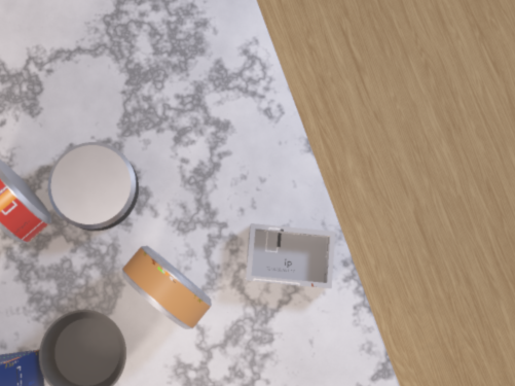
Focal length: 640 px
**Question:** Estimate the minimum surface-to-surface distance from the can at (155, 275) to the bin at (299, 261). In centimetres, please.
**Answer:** 3.8 cm

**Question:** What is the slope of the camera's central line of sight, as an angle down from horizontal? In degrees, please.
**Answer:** 81 deg

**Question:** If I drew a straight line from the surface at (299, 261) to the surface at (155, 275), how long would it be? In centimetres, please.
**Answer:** 15.6 cm

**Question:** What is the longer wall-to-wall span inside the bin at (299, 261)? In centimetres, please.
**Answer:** 7.2 cm

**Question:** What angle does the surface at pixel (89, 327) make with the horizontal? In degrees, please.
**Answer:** 0 deg

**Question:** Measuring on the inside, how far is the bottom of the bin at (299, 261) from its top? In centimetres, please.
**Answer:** 2.1 cm

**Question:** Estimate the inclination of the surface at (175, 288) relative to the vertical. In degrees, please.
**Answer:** 78 deg

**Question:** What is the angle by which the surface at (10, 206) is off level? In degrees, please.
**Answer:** 25 deg

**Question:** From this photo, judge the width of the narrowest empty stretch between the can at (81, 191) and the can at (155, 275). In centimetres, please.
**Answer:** 3.7 cm

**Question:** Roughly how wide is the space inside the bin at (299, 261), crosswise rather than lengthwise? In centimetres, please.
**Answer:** 4.5 cm

